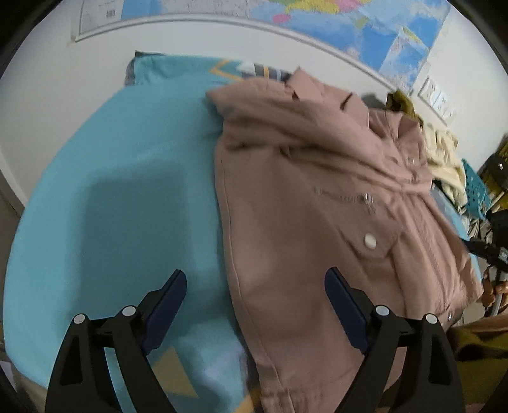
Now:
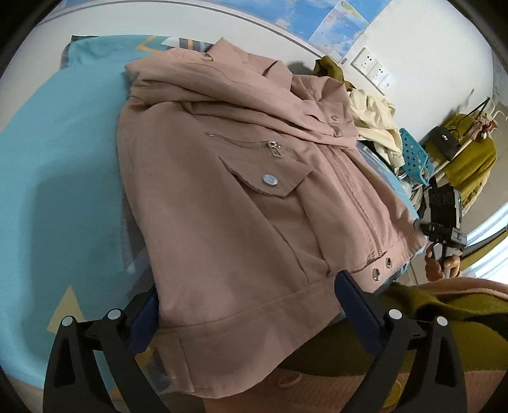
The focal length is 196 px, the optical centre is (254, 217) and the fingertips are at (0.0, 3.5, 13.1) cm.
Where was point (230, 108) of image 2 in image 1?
[324, 154]
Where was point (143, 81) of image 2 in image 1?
[238, 118]
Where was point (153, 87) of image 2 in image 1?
[249, 126]
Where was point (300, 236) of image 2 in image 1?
[392, 298]
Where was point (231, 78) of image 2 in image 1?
[323, 121]
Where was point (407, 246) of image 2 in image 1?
[466, 296]
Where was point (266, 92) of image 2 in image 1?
[354, 135]
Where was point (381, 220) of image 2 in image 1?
[449, 273]
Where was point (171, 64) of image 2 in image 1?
[262, 100]
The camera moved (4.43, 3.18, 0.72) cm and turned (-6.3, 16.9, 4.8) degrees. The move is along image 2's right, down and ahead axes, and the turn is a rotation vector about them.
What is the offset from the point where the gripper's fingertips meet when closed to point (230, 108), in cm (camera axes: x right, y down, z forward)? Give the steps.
Same point in image 1: (324, 154)
Lens distortion: too large to triangulate
Depth ≈ 21.7 cm
Right of the camera ≈ -3.0 cm
Down from the camera ≈ -13.5 cm
Offset = (right, down, depth) - fingertips = (-3.0, -13.5, 21.7) - (0.0, 3.5, 13.1) = (-3.0, -17.0, 8.6) cm
Between the fingers? no
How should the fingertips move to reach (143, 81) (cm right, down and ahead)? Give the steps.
Same point in image 1: (238, 118)
Lens distortion: too large to triangulate
Depth ≈ 15.1 cm
Right of the camera ≈ -12.3 cm
Down from the camera ≈ -15.0 cm
Offset = (right, down, depth) - fingertips = (-12.3, -15.0, 15.1) - (0.0, 3.5, 13.1) = (-12.3, -18.5, 2.0) cm
Between the fingers? no
